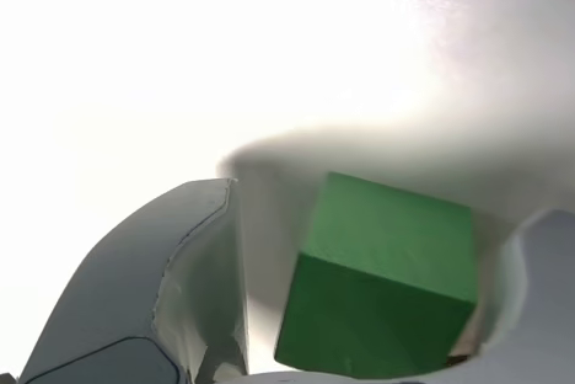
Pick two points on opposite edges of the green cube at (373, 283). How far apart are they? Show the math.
Physical size: about 3.8 cm
Edges: (295, 265), (474, 307)
Size in pixels = sqrt((474 - 295)^2 + (307 - 265)^2) = 184 px
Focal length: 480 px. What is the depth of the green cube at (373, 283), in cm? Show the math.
Depth = focal length * physical size / size in pixels = 480 * 3.8 / 184 = 9.9 cm
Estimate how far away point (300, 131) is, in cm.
13.6
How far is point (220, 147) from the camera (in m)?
0.147
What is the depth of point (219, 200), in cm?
10.6
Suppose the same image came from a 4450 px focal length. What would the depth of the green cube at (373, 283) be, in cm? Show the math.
Depth = focal length * physical size / size in pixels = 4450 * 3.8 / 184 = 91.9 cm
